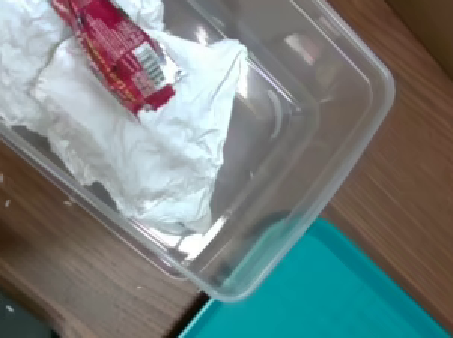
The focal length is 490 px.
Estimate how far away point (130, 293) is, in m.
0.394
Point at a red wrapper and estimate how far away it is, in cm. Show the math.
Location: (134, 66)
Opposite edges: (83, 46), (123, 12)
Size in pixels = sqrt((123 - 83)^2 + (46 - 12)^2) = 52 px
Actual size ≈ 3.8 cm
Depth = focal length * actual size / size in pixels = 490 * 3.8 / 52 = 35.8 cm
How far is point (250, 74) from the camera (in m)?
0.393
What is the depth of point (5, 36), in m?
0.342
